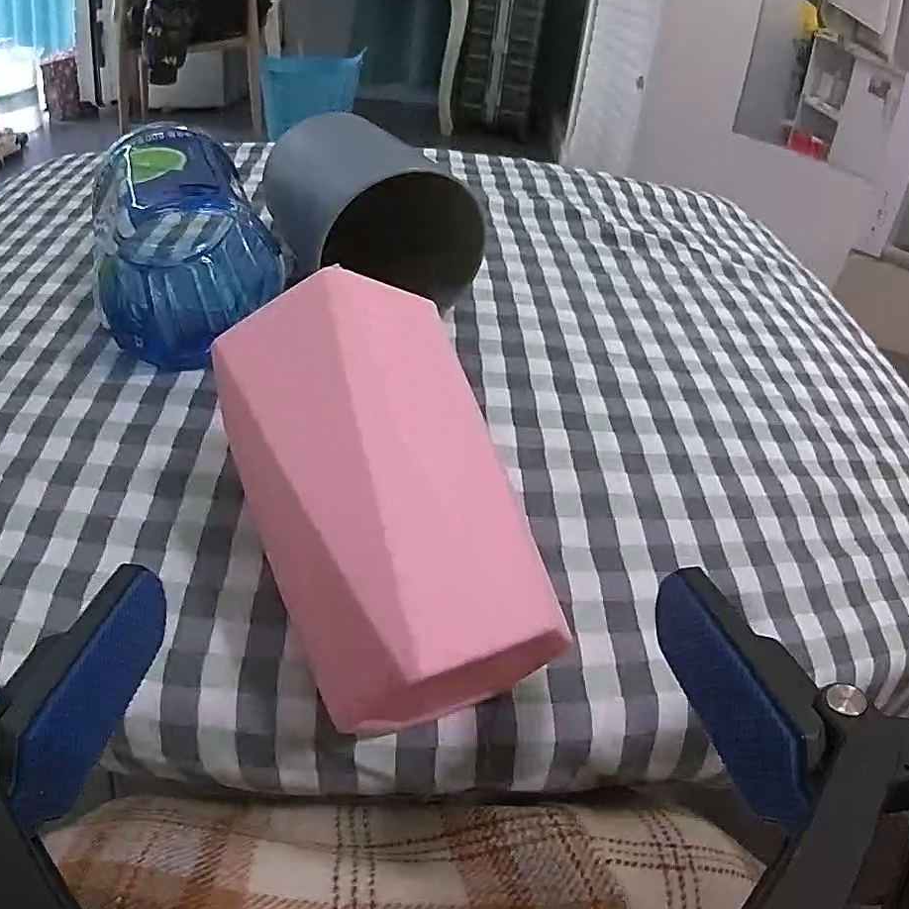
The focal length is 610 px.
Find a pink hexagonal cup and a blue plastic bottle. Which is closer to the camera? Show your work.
Pink hexagonal cup: at (396, 537), depth ≈ 10.9 cm
Blue plastic bottle: at (187, 259), depth ≈ 19.0 cm
Depths: 10.9 < 19.0
Answer: pink hexagonal cup
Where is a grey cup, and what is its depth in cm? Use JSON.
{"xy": [408, 202], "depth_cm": 25.5}
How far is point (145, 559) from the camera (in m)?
0.15
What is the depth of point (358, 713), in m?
0.10
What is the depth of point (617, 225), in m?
0.35
